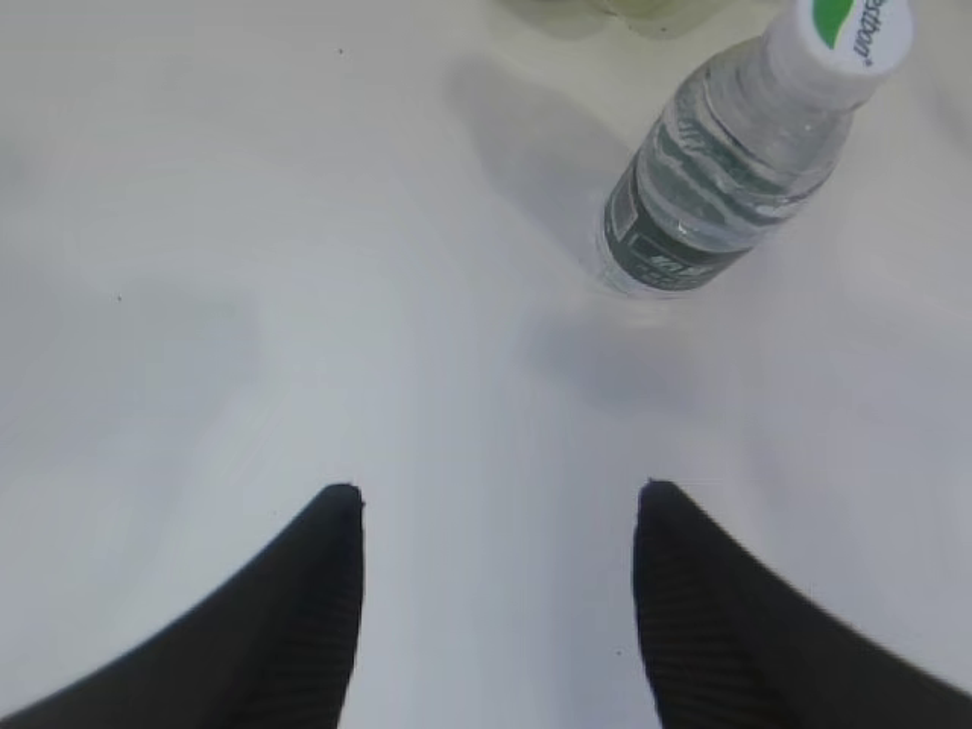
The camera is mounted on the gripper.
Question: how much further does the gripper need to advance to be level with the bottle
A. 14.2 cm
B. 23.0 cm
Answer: A. 14.2 cm

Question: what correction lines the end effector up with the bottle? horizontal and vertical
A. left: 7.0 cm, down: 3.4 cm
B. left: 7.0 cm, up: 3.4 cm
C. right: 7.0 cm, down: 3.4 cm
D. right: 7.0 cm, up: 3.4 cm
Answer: D. right: 7.0 cm, up: 3.4 cm

